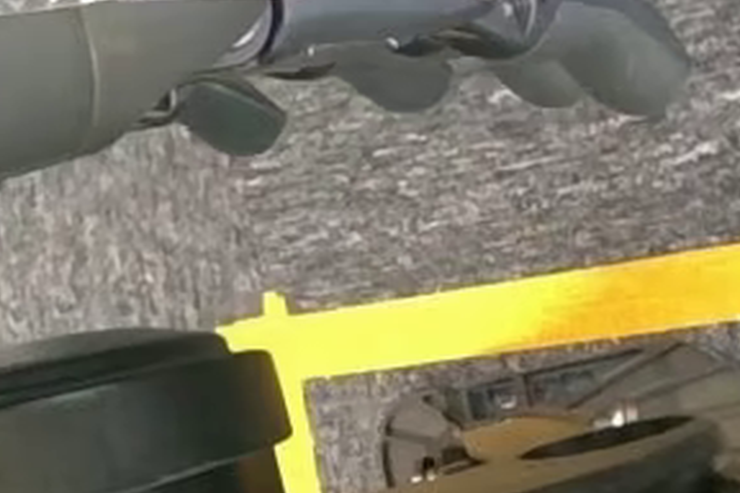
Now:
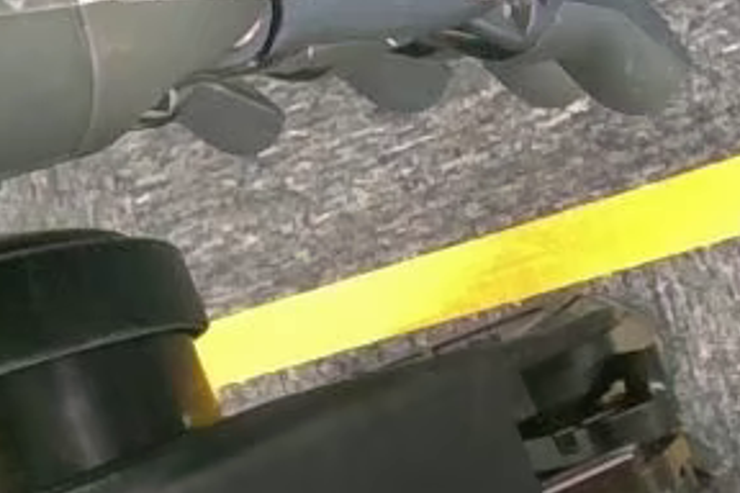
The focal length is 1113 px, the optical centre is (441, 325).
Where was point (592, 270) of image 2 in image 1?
[697, 318]
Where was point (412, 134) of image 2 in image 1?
[531, 154]
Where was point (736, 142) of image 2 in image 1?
out of view
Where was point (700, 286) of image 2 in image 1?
out of view
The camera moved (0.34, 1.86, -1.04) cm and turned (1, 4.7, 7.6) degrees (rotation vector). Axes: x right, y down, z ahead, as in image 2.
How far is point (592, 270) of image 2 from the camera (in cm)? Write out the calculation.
Same point in image 1: (697, 318)
Lens distortion: small
With the camera's turn undone = (697, 318) rotated by (-1, -4.7, -7.6) degrees = (601, 310)
Disparity in y = 310 - 270 = 40 px
Pixels from centre = 310 - 325 = -15 px
Depth = (focal length * move down - pixels from centre * move ahead) / disparity = (1113 * 1.86 - (-15) * (-1.04)) / 40 = (2070.18 - 15.6) / 40 = 2054.58 / 40 = 51.4 cm
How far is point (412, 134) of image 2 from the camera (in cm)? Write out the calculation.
Same point in image 1: (531, 154)
Lens distortion: small
With the camera's turn undone = (531, 154) rotated by (-1, -4.7, -7.6) degrees = (418, 170)
Disparity in y = 170 - 134 = 36 px
Pixels from centre = 170 - 325 = -155 px
Depth = (focal length * move down - pixels from centre * move ahead) / disparity = (1113 * 1.86 - (-155) * (-1.04)) / 36 = (2070.18 - 161.2) / 36 = 1908.98 / 36 = 53.0 cm
